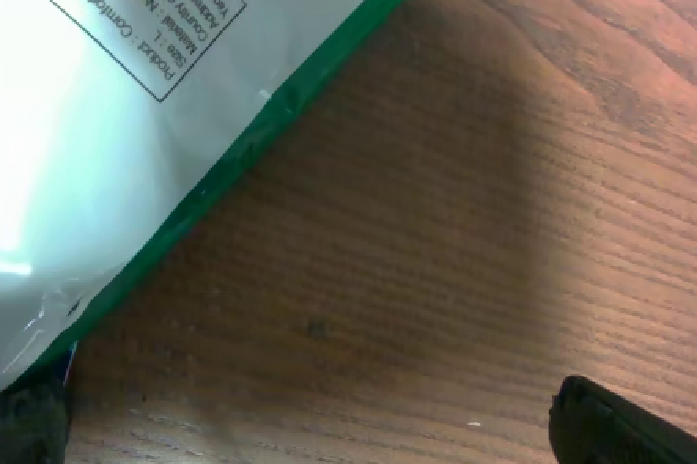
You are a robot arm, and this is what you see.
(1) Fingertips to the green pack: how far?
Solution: approx. 6.8 centimetres
